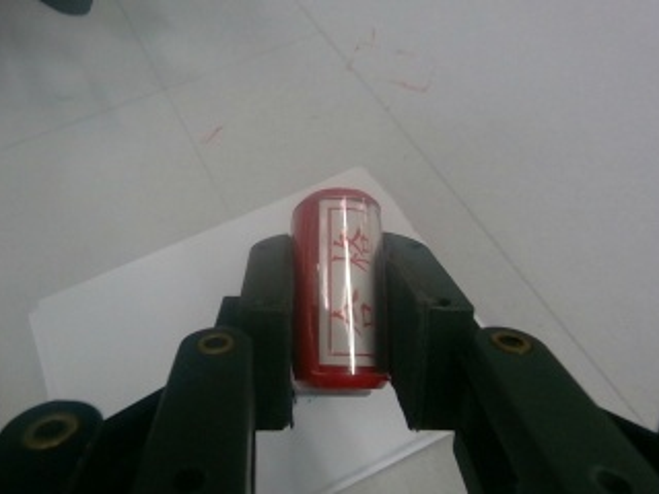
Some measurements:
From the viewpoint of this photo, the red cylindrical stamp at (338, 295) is 9.2 cm away.
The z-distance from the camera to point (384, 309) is 9.4 cm.
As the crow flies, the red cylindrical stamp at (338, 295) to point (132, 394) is 10.2 cm.
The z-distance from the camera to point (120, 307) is 16.6 cm.
